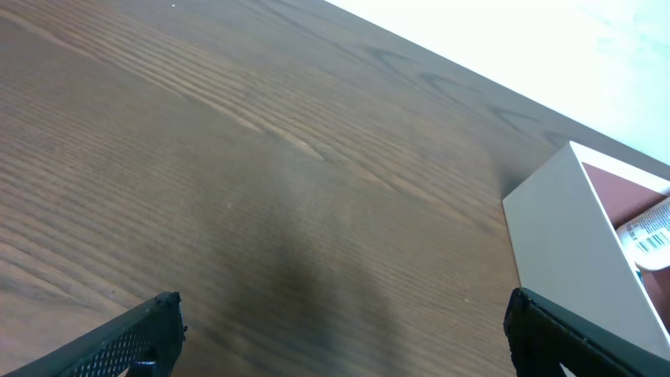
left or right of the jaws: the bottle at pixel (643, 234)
right
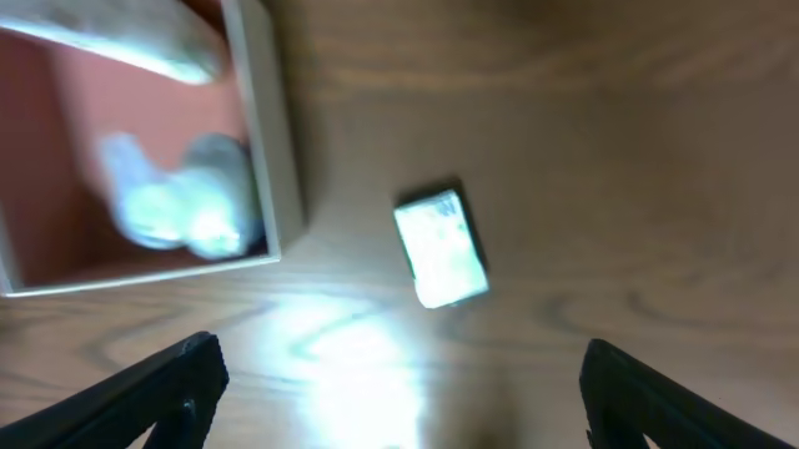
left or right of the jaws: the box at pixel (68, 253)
left
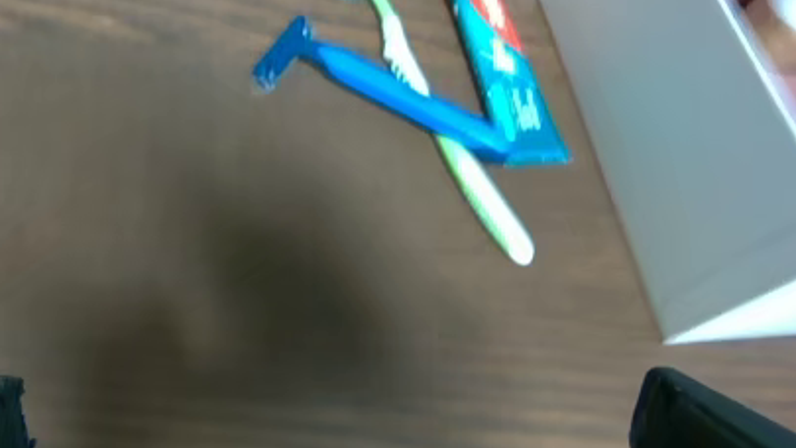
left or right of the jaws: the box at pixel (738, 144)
right
